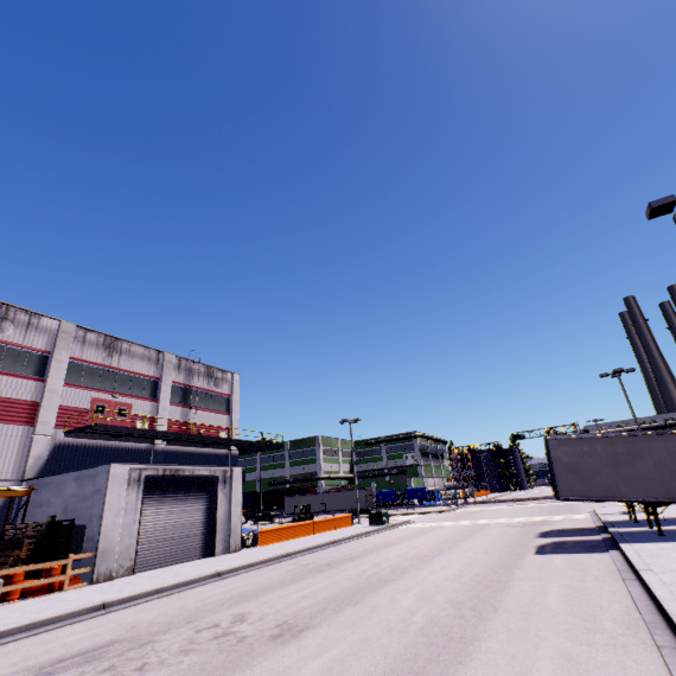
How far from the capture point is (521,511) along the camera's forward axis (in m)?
37.2

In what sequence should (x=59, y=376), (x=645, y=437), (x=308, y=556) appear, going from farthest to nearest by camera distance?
(x=59, y=376)
(x=308, y=556)
(x=645, y=437)

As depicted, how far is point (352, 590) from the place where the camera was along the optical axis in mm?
12456

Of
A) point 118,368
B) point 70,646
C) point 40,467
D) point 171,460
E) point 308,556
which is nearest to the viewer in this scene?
point 70,646

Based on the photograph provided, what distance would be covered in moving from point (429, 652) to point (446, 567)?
27.2 feet

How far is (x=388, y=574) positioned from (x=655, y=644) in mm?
9205

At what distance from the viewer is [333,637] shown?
840cm

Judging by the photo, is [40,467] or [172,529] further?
[40,467]

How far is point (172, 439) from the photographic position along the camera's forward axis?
95.7 ft

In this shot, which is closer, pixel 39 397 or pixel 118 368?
pixel 39 397

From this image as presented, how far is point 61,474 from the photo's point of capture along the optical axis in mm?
20459

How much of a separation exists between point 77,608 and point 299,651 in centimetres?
882

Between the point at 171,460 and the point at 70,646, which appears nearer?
the point at 70,646

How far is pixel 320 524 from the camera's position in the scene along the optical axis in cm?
3169

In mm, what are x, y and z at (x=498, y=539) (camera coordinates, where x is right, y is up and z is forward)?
(8620, -10777, 20568)

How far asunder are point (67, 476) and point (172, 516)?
227 inches

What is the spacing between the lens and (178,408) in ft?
106

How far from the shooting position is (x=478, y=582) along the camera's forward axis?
38.7 feet

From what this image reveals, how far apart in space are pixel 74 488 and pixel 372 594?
16393 mm

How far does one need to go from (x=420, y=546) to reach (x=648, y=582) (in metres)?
13.2

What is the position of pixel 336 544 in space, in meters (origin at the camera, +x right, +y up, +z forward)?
(-0.11, -13.09, 24.42)

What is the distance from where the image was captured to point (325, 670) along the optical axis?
683 cm

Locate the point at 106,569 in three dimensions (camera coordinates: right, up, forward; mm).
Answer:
(-10184, -10176, 17095)
